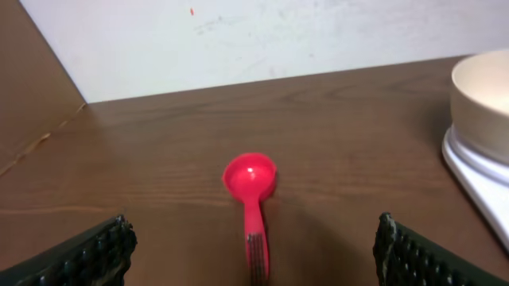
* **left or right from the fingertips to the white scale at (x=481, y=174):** right
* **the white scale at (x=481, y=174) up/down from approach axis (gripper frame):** 73 millimetres down
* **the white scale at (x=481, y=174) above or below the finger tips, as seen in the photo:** above
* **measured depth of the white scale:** 264 millimetres
